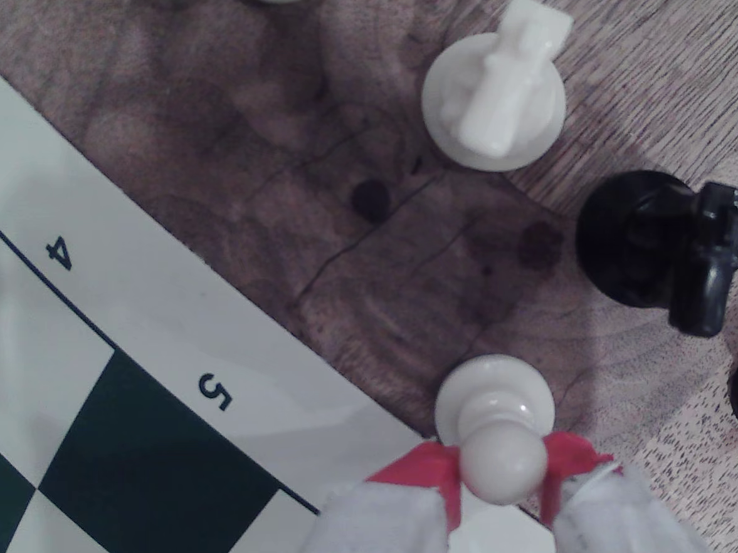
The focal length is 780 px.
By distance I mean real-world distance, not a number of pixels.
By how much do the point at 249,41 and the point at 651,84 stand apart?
0.065 metres

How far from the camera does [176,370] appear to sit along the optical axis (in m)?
0.125

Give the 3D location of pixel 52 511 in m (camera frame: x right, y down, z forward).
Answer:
(-0.064, 0.045, 0.132)

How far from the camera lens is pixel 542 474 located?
9.7 cm

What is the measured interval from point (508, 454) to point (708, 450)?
4.6 cm

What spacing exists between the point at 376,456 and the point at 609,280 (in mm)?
47

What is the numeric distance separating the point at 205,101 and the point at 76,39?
30 mm

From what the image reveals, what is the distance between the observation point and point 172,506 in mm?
129

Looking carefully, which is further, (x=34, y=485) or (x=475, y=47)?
(x=34, y=485)

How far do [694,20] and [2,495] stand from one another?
6.17 inches

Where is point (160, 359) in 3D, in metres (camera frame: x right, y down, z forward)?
(-0.036, 0.014, 0.125)

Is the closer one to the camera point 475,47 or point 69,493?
point 475,47

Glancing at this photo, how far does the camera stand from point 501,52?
3.20 inches

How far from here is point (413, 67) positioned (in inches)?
4.61

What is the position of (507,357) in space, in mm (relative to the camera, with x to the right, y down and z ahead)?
(21, 13, 118)

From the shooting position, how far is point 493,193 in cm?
11.8

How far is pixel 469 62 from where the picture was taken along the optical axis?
104mm

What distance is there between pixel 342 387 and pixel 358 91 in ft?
0.154

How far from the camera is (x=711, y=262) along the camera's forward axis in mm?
80

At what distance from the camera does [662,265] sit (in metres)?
0.096
